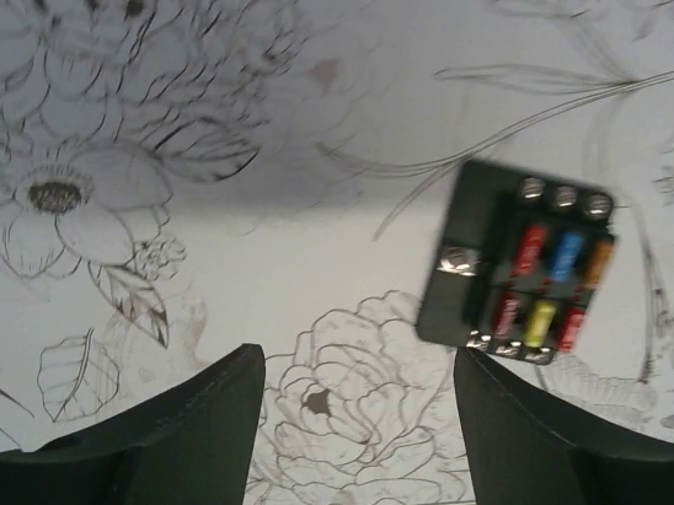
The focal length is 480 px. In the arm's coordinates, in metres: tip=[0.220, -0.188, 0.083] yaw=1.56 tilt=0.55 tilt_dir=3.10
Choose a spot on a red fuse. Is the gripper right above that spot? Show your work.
Red fuse: at (533, 238)
Spot straight below the gripper: (346, 279)
Error right in the image ≈ 0.075 m
Error up in the image ≈ 0.025 m
Image right, in the arm's axes = (cos(yaw), sin(yaw)) = (cos(1.56), sin(1.56)) = (0.011, 1.000)
Image up, in the arm's axes = (-sin(yaw), cos(yaw)) = (-1.000, 0.011)
Move = error right × image right + error up × image up = 0.075 × (0.011, 1.000) + 0.025 × (-1.000, 0.011) = (-0.024, 0.075) m
Goal = tip + move = (0.220, -0.188) + (-0.024, 0.075) = (0.196, -0.113) m
Distance to move = √((-0.024)² + 0.075²) = 0.079 m
Lined up (within 0.02 m)? 0.079 ≥ 0.02, so no
